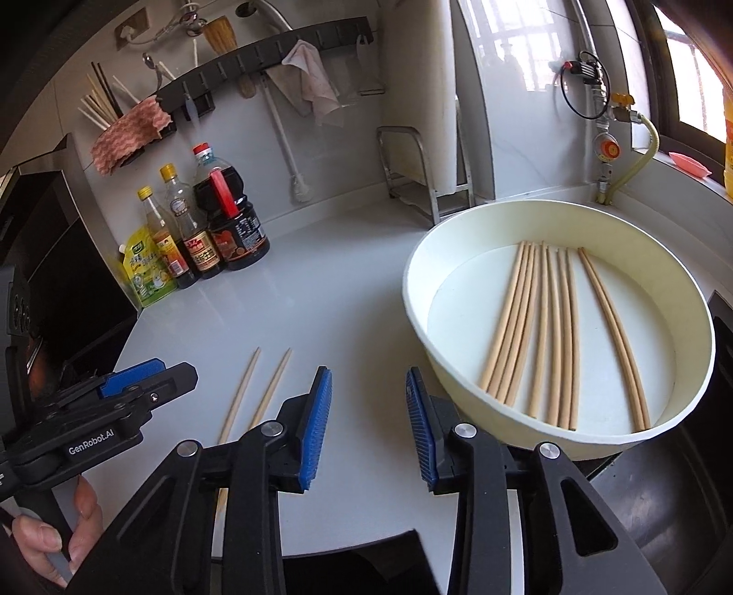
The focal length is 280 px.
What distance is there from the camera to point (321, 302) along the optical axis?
0.359 m

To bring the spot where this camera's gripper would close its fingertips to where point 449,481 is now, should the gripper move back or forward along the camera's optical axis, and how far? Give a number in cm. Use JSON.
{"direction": "back", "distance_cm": 6.5}

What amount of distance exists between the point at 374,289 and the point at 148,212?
1.625 feet

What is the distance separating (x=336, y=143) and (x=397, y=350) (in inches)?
18.12

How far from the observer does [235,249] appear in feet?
1.578

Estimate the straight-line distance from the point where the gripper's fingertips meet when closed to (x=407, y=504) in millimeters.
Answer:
104

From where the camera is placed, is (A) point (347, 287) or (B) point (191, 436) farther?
(A) point (347, 287)

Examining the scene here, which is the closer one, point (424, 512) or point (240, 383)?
point (424, 512)

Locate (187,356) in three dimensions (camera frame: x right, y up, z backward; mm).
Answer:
(-263, -65, -344)

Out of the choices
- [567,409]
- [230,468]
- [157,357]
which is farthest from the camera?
[157,357]

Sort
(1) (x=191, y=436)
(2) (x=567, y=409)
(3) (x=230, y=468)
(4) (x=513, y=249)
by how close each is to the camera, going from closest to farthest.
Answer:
(3) (x=230, y=468) < (2) (x=567, y=409) < (1) (x=191, y=436) < (4) (x=513, y=249)

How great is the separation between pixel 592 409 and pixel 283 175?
0.616 m

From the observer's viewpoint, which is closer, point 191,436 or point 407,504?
point 407,504

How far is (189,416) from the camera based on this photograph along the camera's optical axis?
0.260 metres

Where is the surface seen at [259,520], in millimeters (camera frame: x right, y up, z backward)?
(-23, -45, -45)

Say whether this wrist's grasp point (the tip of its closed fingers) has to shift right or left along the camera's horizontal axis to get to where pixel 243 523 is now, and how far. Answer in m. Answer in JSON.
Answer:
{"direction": "left", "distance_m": 0.028}

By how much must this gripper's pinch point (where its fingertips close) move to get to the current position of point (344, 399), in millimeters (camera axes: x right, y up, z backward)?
(-22, -41, -111)

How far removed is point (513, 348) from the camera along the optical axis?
0.655ft

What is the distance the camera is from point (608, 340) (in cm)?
17.6

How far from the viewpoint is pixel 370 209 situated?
0.563m

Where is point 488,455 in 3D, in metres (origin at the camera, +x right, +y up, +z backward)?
(0.033, -0.039, -0.065)

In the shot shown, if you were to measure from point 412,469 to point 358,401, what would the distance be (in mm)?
78

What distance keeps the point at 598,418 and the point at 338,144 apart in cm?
60.2

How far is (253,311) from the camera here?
0.387 metres

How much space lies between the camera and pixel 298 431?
3.09 inches

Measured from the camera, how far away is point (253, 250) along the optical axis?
499mm

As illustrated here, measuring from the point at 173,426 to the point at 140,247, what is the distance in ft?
1.597
